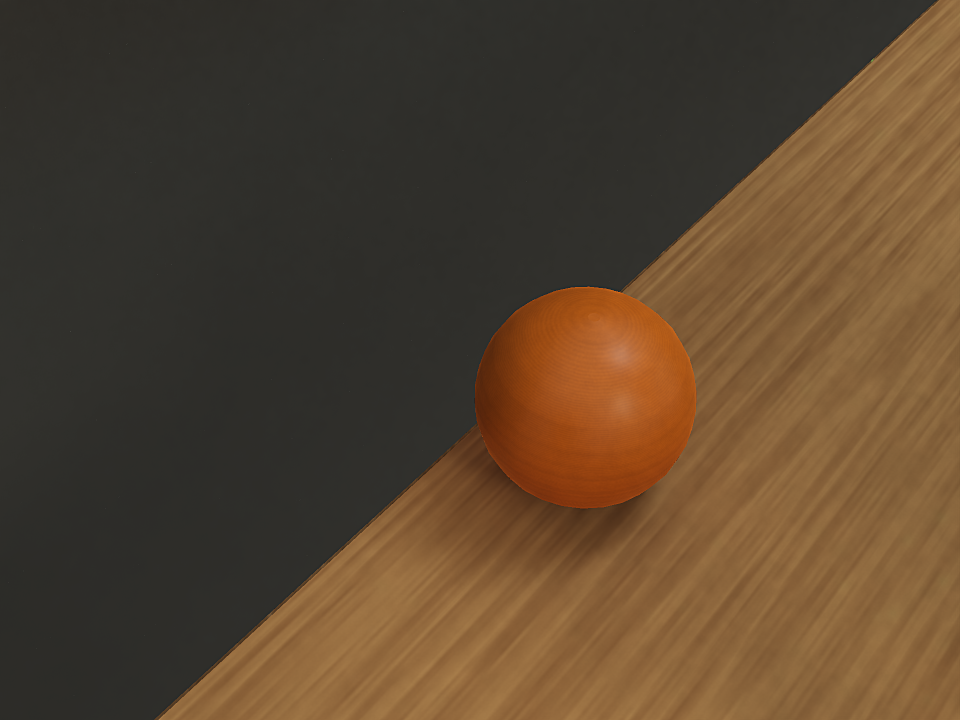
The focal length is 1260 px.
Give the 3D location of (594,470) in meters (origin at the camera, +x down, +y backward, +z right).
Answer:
(0.031, -0.356, 0.032)

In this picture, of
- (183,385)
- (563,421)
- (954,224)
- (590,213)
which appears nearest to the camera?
(563,421)

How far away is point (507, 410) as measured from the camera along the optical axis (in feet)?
1.18

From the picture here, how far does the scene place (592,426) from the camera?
350mm

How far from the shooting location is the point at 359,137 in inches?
24.31

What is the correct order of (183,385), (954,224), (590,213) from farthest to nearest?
(590,213) → (183,385) → (954,224)

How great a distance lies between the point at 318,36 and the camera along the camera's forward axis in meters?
0.56

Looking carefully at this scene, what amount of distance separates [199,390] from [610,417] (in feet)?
1.02

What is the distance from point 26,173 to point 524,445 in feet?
0.75

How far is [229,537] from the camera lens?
0.69 metres

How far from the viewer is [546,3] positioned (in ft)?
2.29

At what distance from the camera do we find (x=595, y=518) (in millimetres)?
392

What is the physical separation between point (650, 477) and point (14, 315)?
0.878 feet

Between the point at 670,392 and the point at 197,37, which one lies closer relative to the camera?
the point at 670,392

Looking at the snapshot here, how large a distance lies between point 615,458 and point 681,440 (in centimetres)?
2.5

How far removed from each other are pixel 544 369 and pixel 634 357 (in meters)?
0.03

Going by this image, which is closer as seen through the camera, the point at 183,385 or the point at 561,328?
the point at 561,328

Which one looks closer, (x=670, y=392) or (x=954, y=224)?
(x=670, y=392)

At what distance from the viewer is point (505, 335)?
369mm

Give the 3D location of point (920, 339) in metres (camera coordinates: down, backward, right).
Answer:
(-0.007, -0.452, 0.157)

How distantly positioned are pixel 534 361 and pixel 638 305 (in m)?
0.04

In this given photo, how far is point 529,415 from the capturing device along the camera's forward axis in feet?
1.16

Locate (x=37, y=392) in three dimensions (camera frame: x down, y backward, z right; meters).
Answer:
(0.013, -0.522, -0.183)
